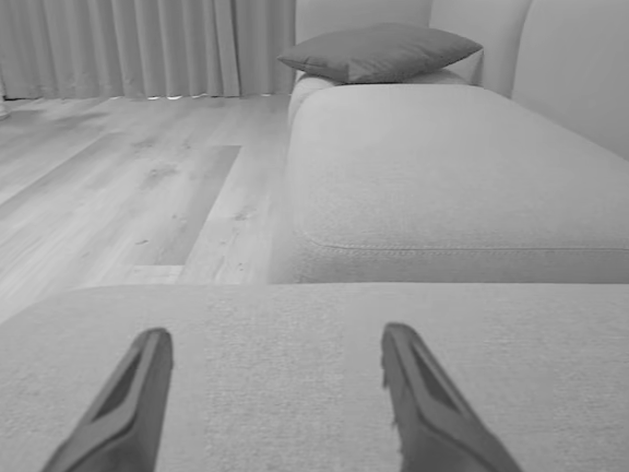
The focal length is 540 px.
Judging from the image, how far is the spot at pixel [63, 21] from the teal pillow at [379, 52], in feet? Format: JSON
{"result_ft": 9.2}
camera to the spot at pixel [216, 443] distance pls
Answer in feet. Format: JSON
{"result_ft": 0.9}
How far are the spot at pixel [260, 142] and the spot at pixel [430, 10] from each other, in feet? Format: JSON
{"result_ft": 3.4}
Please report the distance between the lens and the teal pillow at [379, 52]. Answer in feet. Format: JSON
{"result_ft": 5.5}
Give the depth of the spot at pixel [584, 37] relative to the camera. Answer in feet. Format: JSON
{"result_ft": 3.9}
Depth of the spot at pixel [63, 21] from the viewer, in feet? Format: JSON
{"result_ft": 11.7}
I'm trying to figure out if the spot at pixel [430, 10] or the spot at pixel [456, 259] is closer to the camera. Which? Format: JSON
{"result": "spot at pixel [456, 259]"}
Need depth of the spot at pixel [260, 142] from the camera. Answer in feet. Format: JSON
{"result_ft": 8.2}
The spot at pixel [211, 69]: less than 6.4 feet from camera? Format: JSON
{"result": false}
